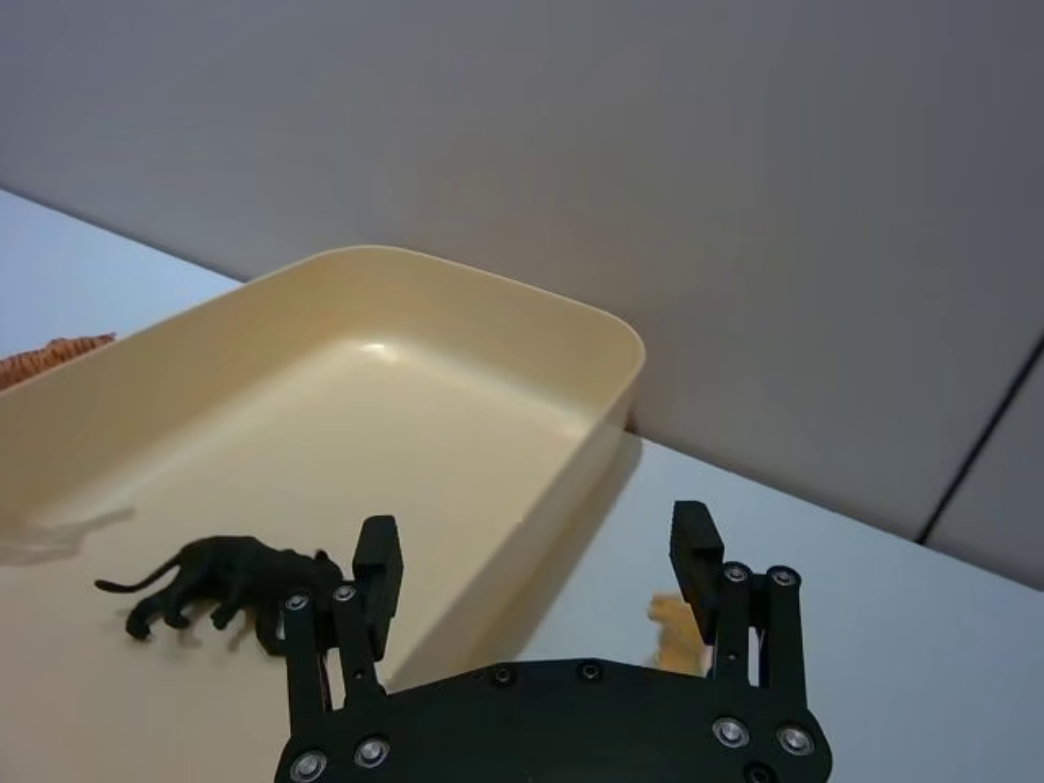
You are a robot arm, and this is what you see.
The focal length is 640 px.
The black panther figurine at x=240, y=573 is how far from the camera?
About 302 mm
